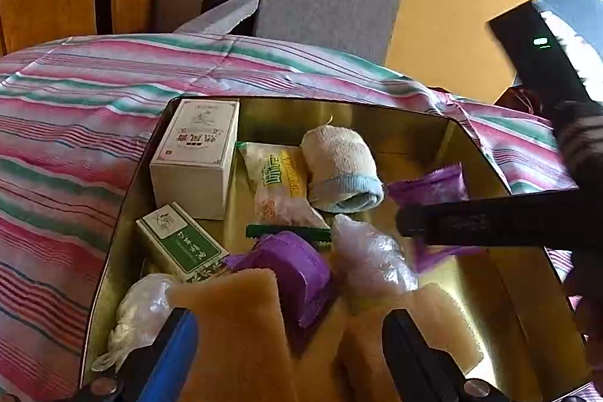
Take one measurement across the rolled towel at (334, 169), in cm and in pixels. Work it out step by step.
Real span ≈ 5.2 cm
Opposite edges: (310, 173), (375, 164)
Apparent span = sqrt((375 - 310)^2 + (173 - 164)^2) = 66 px
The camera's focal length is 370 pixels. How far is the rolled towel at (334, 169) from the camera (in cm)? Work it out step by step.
Depth = focal length * real span / apparent span = 370 * 5.2 / 66 = 29.2 cm
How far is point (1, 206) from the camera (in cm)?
25.0
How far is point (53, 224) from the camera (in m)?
0.247
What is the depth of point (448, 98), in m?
0.566
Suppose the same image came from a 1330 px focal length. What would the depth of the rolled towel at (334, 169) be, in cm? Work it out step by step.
Depth = focal length * real span / apparent span = 1330 * 5.2 / 66 = 104.8 cm
